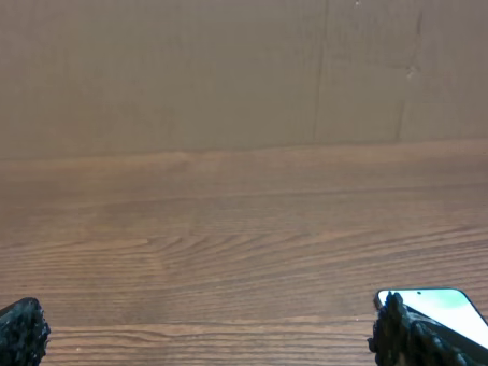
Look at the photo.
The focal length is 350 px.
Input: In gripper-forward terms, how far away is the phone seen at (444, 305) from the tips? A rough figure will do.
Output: about 0.15 m
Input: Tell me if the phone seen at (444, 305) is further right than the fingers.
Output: yes
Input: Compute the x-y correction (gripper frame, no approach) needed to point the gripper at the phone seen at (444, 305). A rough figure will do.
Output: right by 0.19 m, down by 0.14 m
